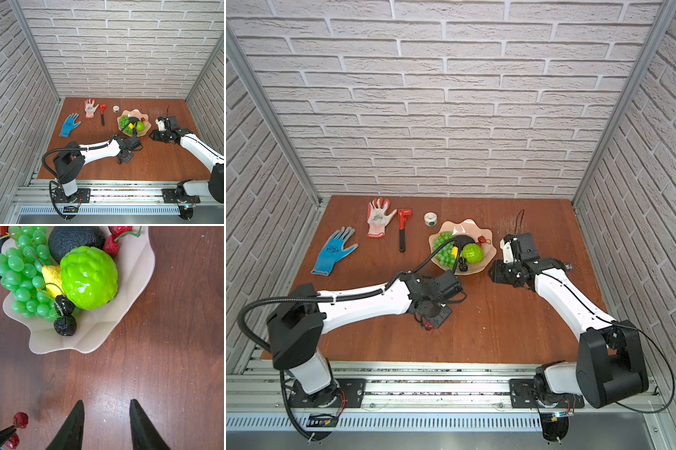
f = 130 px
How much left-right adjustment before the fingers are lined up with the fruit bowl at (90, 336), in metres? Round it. left 0.02
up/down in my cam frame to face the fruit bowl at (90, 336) up
